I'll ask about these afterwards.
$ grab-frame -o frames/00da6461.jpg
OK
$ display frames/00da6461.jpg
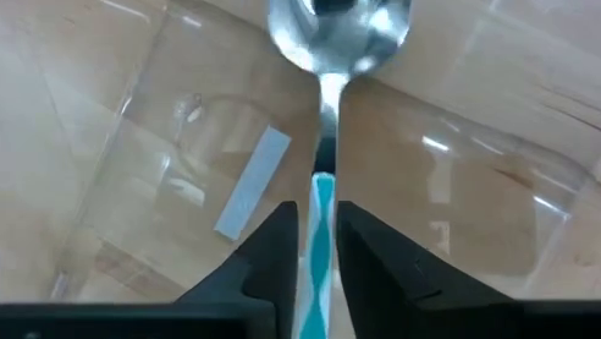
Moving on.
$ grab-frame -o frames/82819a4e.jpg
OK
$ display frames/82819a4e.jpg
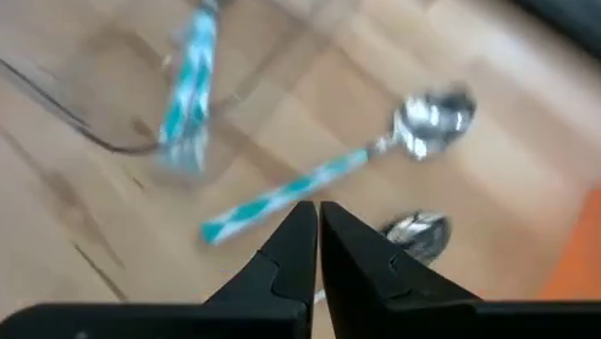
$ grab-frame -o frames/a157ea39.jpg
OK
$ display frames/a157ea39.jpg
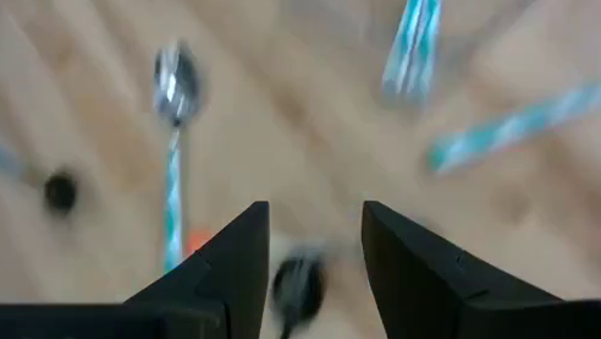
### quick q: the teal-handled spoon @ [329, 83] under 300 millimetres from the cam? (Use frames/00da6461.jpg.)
Yes

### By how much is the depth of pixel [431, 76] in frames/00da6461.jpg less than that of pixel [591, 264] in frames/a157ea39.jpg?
114 millimetres

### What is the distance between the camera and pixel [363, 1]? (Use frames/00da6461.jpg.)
112 millimetres

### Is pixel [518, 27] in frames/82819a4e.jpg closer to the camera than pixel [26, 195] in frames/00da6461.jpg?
No

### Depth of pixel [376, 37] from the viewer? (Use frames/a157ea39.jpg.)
296 millimetres

